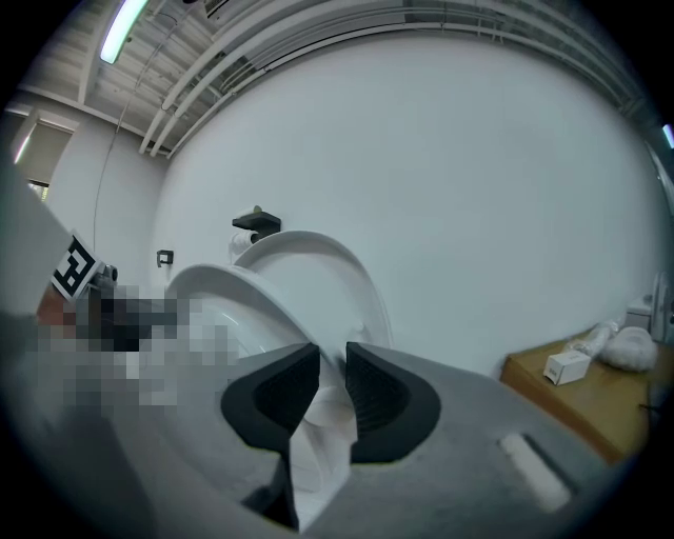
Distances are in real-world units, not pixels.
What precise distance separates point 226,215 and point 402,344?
898 millimetres

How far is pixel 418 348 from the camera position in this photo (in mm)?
377

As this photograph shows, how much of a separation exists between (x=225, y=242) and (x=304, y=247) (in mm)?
588

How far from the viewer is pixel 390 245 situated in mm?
423

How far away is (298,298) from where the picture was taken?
0.28 meters

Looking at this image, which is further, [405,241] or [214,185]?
[214,185]

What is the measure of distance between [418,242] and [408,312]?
0.19 metres

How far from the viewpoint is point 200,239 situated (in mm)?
751

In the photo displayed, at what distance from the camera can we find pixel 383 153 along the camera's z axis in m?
0.44

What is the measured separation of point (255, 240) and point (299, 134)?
50.5 centimetres

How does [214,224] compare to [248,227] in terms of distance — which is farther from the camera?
[214,224]

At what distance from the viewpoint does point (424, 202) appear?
15.57 inches

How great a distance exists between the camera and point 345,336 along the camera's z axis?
0.794 feet

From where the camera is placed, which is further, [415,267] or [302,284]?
[415,267]

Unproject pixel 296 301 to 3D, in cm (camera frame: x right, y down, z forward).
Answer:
(-7.1, 6.1, 28.1)

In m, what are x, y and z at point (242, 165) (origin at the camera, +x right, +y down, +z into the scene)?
(-0.477, -0.524, 0.671)

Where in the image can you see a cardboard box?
[601,400]

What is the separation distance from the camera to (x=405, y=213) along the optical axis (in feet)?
1.35
